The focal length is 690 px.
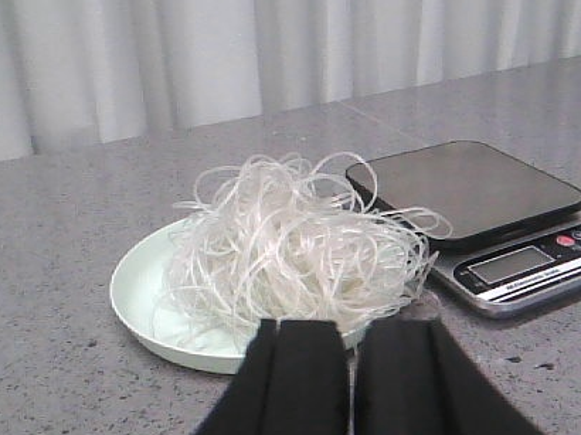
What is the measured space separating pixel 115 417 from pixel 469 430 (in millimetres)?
310

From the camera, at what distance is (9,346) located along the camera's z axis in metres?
0.422

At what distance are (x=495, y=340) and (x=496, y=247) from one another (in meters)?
0.075

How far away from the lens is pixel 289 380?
0.096 metres

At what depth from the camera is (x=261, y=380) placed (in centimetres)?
9.6

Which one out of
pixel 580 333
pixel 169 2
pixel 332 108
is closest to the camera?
pixel 580 333

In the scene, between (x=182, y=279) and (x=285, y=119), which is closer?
(x=182, y=279)

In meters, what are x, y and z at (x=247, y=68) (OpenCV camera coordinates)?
(-0.047, -0.165, 0.777)

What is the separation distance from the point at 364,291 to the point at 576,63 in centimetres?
71.1

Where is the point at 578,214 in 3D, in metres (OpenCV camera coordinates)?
(0.207, -0.002, 0.484)

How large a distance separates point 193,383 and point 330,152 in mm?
351

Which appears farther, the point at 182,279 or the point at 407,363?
the point at 182,279

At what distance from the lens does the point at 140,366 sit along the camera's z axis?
0.396m

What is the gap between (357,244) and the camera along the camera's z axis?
391mm

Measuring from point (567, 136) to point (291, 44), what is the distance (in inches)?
13.12

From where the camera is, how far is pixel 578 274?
41.7cm

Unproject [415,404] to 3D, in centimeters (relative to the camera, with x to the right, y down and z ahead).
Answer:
(1.7, 2.5, 9.2)

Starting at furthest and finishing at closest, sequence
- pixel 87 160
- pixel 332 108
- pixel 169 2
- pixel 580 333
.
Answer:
pixel 332 108
pixel 169 2
pixel 87 160
pixel 580 333

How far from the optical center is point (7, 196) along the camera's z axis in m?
0.624

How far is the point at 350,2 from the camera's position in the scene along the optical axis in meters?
0.807

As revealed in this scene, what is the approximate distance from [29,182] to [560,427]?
503mm

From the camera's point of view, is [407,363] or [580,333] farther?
[580,333]

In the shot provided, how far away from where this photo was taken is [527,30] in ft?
3.045
